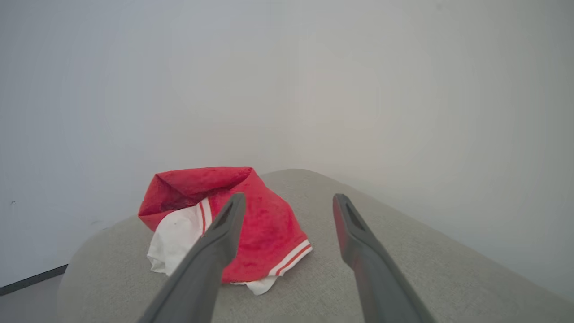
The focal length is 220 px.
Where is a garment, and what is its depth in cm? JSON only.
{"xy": [188, 194], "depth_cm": 32.6}
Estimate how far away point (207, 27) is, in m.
0.699
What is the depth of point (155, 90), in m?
0.705
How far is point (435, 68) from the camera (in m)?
0.389
